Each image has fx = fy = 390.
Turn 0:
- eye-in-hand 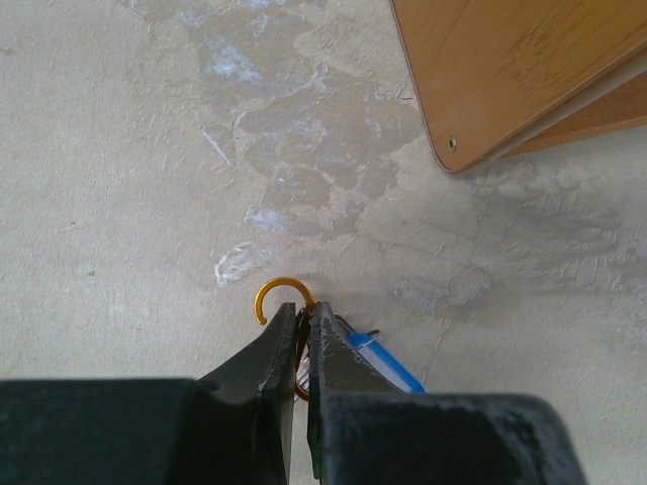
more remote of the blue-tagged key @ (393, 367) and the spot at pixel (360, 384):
blue-tagged key @ (393, 367)
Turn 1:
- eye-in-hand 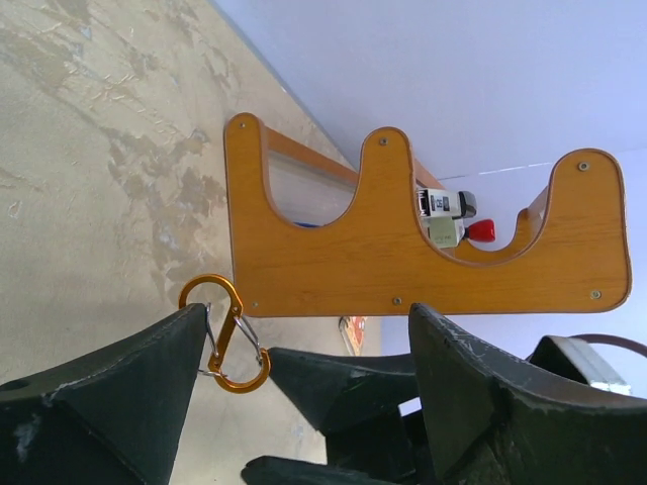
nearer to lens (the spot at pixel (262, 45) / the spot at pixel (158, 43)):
spot at pixel (158, 43)
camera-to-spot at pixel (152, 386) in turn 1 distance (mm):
100
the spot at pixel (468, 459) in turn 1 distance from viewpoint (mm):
88
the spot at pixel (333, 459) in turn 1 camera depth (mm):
223
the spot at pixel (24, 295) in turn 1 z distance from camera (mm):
206
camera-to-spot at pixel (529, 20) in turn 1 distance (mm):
426
